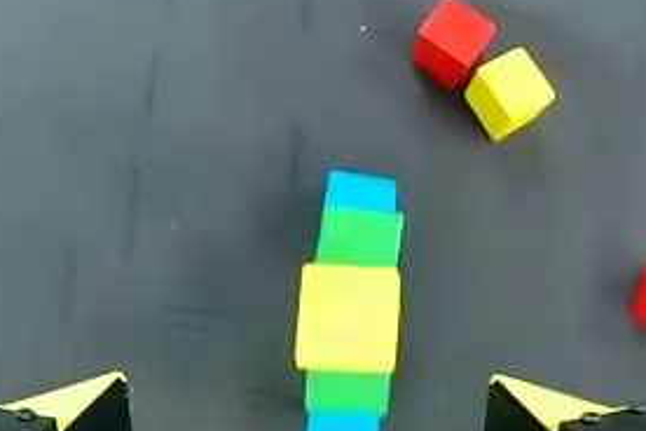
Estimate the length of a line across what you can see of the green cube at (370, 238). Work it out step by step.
Physical span ≈ 2.9 cm
Endpoints: (320, 233), (400, 242)
Apparent span = √((400 − 320)² + (242 − 233)²) = 81 px
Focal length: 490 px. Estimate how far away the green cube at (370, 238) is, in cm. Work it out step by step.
Depth = focal length × physical span / apparent span = 490 × 2.9 / 81 = 17.5 cm
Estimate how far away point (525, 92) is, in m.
0.216
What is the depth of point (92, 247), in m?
0.246
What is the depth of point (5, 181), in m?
0.257
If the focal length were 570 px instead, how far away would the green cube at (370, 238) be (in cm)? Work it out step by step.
Depth = focal length × physical span / apparent span = 570 × 2.9 / 81 = 20.4 cm
